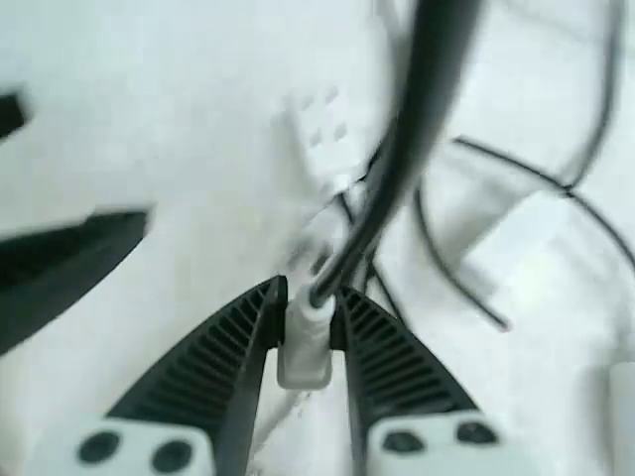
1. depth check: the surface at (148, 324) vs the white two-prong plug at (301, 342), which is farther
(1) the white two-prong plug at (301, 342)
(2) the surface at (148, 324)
(2) the surface at (148, 324)
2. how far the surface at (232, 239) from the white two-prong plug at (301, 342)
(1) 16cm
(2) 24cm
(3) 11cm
(3) 11cm
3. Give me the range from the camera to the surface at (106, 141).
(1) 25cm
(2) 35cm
(1) 25cm
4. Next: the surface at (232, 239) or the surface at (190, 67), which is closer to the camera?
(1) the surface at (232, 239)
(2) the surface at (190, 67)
(1) the surface at (232, 239)
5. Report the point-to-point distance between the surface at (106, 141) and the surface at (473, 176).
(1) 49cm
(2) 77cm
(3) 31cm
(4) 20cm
(4) 20cm
